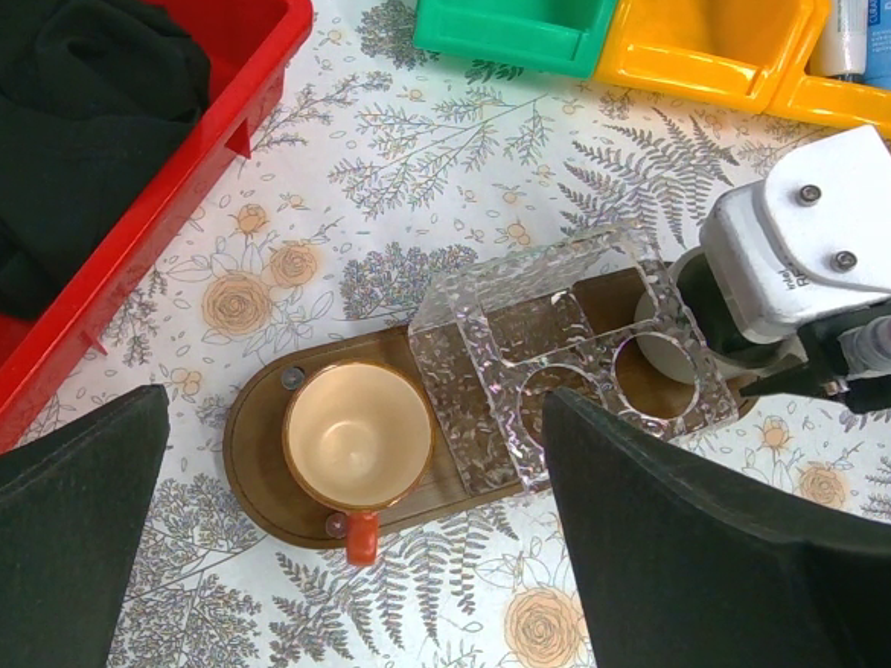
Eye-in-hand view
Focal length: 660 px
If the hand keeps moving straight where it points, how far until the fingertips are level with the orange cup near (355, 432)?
The approach-axis offset between the TCP and the orange cup near (355, 432) is 0.060 m.
